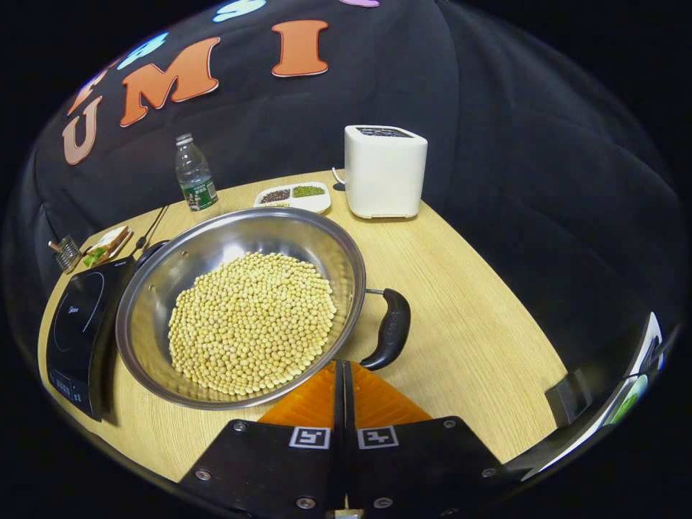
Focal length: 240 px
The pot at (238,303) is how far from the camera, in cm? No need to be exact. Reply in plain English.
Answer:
Relative to the camera, the pot at (238,303) sits at a depth of 23 cm.
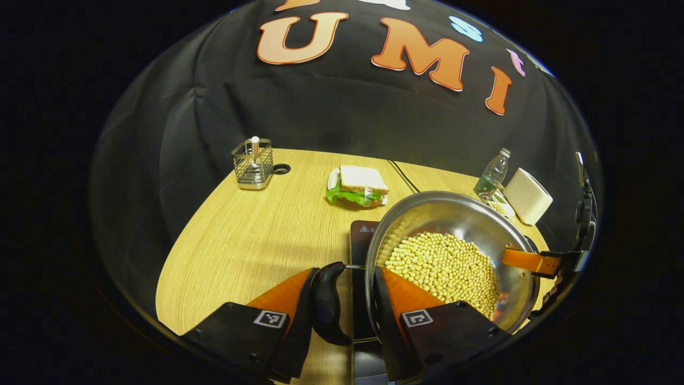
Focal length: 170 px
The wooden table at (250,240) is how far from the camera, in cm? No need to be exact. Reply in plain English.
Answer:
Relative to the camera, the wooden table at (250,240) sits at a depth of 25 cm.
